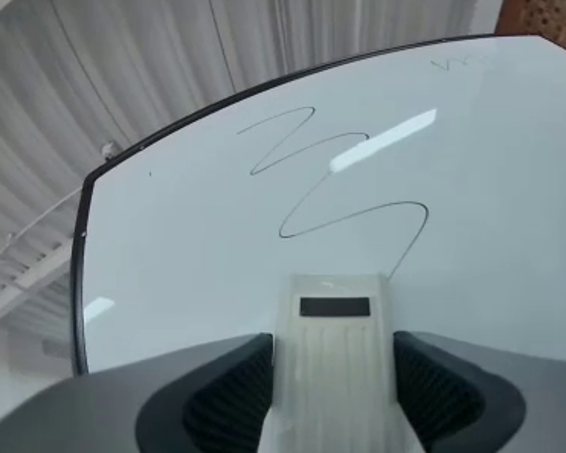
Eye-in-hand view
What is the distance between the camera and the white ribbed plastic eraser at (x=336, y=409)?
9.5 centimetres
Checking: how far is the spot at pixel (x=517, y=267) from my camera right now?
10.6 centimetres
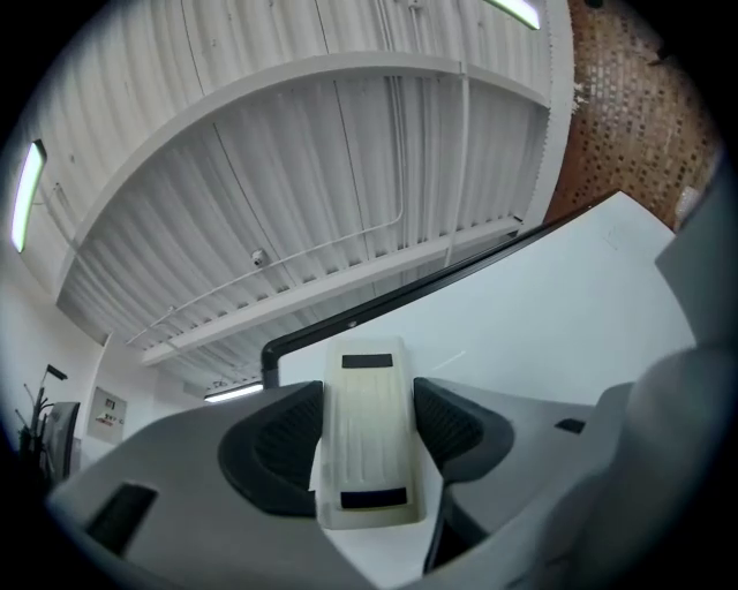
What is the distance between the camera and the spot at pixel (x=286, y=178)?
99.9 centimetres
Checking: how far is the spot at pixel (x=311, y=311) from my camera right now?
186.7 centimetres
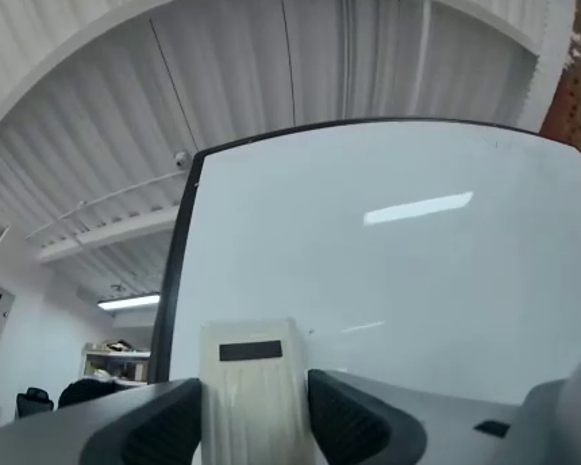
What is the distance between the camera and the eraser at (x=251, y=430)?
7.8 centimetres
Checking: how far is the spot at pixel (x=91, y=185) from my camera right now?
135.9 centimetres
